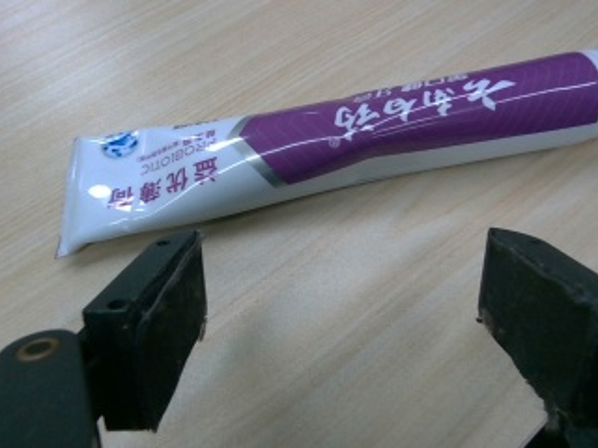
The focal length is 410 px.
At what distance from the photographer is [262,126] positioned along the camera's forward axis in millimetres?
131

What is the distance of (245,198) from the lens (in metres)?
0.13

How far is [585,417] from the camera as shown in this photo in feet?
0.21

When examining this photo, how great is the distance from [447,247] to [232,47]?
4.97 inches

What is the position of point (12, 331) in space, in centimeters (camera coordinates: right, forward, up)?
(-9.0, 13.0, -3.4)

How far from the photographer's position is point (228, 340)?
0.12 metres

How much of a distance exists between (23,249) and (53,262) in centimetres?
1.3

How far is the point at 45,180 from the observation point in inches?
6.12

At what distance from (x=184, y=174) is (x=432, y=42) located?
121 millimetres

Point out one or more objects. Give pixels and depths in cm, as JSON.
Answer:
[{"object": "tube", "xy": [365, 140], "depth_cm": 12.5}]

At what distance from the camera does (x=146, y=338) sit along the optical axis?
6.8 centimetres

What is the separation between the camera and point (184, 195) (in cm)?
13.0

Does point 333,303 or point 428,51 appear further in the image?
point 428,51

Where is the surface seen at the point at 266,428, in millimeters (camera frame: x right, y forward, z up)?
(-9, 112, -56)

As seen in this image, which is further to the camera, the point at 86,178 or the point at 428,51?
the point at 428,51

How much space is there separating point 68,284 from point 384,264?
104 mm

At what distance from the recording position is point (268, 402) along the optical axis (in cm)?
11.5
